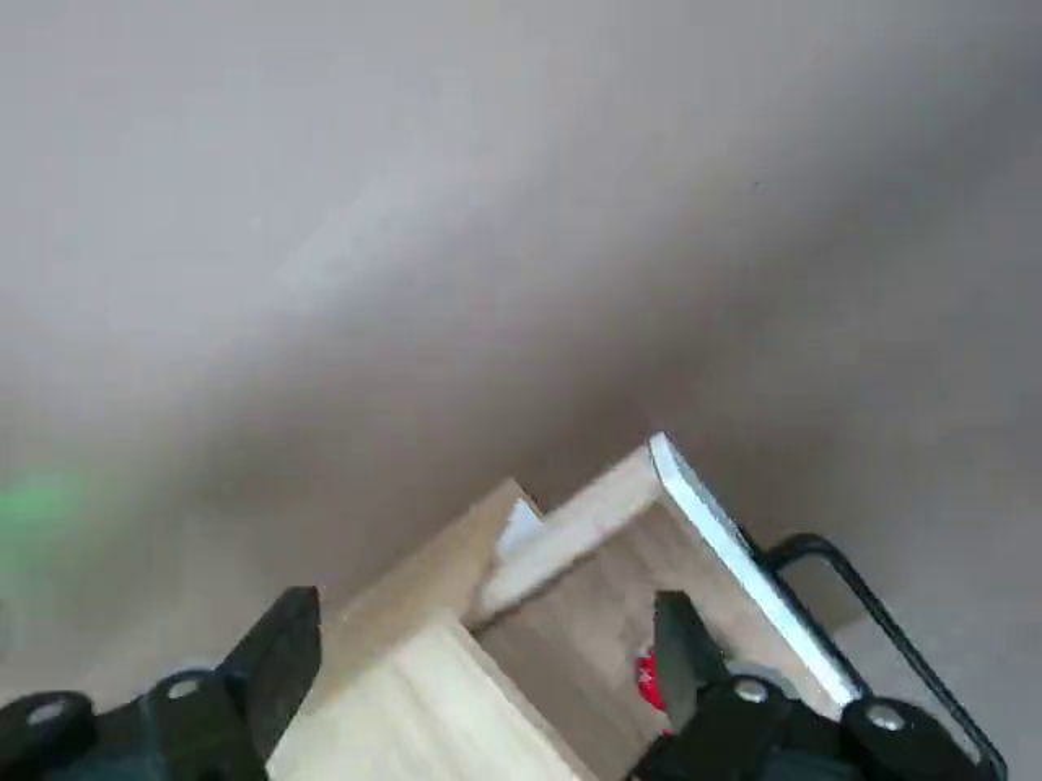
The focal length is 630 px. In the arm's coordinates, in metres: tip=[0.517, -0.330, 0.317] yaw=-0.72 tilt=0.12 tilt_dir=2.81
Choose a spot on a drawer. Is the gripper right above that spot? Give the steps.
Drawer: pixel (702, 523)
Where the gripper would land: (567, 395)
Error right in the image ≈ 0.072 m
Error up in the image ≈ -0.027 m
Image right, in the arm's axes = (cos(yaw), sin(yaw)) = (cos(-0.72), sin(-0.72)) = (0.752, -0.659)
Image up, in the arm's axes = (-sin(yaw), cos(yaw)) = (0.659, 0.752)
Move = error right · image right + error up · image up = 0.072 · (0.752, -0.659) + (-0.027) · (0.659, 0.752) = (0.036, -0.068) m
New position = tip + move = (0.517, -0.330) + (0.036, -0.068) = (0.553, -0.398) m
Length of the move = √(0.036² + (-0.068)²) = 0.077 m
Lined up (within 0.02 m)? 0.077 ≥ 0.02, so no
